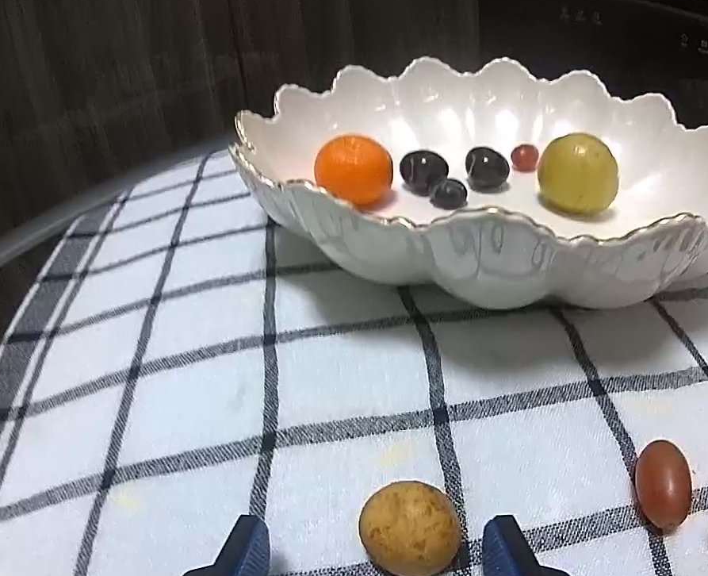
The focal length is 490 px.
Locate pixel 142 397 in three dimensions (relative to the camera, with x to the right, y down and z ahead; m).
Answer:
(-0.087, 0.041, 0.182)

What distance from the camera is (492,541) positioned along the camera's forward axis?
4.01 inches

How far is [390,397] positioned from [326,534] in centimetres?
5.7

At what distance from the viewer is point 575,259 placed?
0.144 meters

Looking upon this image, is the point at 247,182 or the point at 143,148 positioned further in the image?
the point at 143,148

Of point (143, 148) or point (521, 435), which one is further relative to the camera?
point (143, 148)

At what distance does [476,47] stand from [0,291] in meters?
0.831

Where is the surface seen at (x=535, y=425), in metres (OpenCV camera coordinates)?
(0.062, 0.045, 0.154)

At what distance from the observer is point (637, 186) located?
0.281 m

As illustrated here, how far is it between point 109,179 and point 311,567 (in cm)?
61.7

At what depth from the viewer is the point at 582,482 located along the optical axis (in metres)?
0.132

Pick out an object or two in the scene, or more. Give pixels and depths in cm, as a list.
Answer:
- tan fruit (410, 530): 10.7 cm
- checked cloth (348, 384): 17.8 cm

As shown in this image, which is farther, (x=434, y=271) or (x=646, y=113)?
(x=646, y=113)

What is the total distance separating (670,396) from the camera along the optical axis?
0.514 ft

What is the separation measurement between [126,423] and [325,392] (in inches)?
3.16

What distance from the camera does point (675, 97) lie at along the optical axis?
1.664 feet

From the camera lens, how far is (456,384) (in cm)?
17.3

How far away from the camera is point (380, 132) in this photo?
0.339 metres
